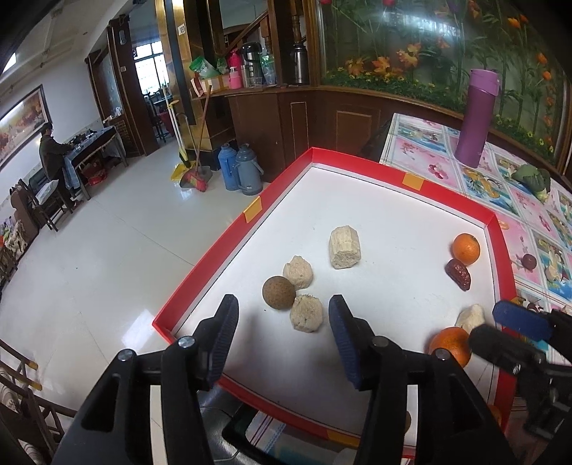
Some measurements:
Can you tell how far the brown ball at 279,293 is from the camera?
Looks like 14.1 centimeters.
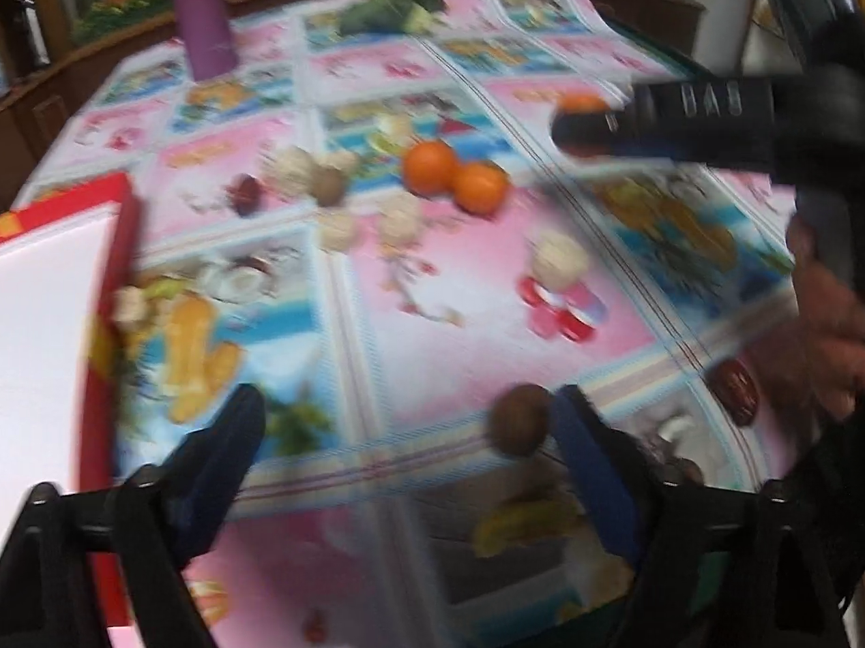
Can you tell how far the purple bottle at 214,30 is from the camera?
Looks like 37.3 centimeters.
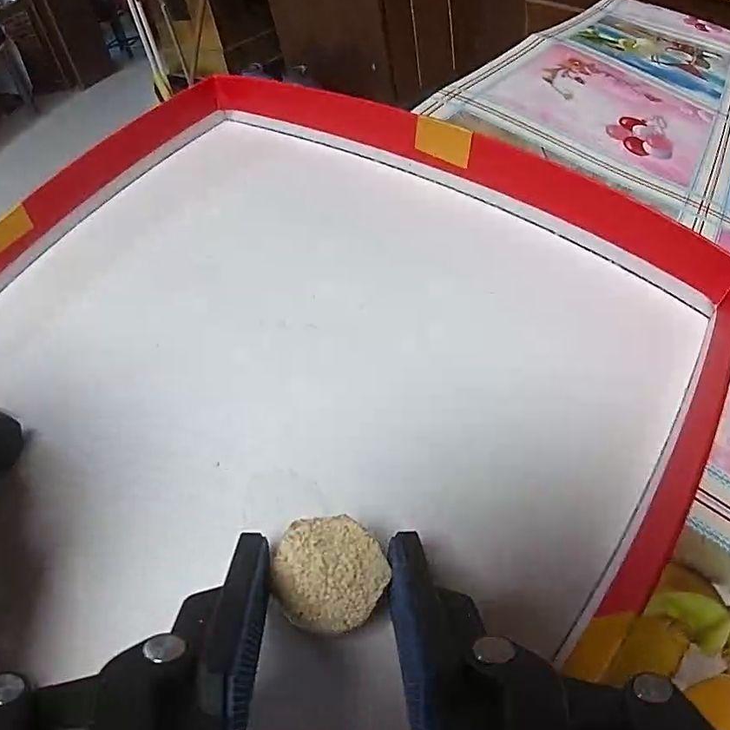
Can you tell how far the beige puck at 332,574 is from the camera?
Looks like 11.2 centimeters.
